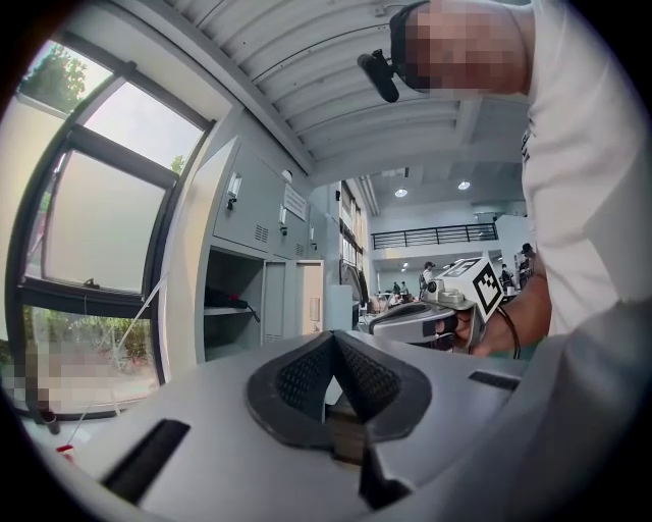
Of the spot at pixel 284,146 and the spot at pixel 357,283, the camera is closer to the spot at pixel 284,146.
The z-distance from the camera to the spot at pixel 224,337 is 0.7 m.
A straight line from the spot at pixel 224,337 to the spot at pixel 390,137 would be 2.3 m long.
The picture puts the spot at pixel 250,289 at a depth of 0.7 m.
